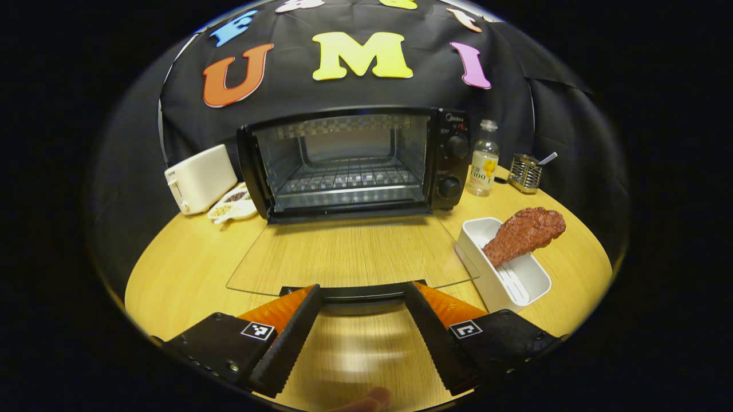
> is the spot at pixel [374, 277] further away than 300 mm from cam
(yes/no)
no
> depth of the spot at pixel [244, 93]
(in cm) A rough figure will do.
That's 40 cm.
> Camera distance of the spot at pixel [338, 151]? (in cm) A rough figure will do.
The camera is 45 cm from the spot at pixel [338, 151].
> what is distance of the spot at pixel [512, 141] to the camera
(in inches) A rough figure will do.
It's about 24 in away.
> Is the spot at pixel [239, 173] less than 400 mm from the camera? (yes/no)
no
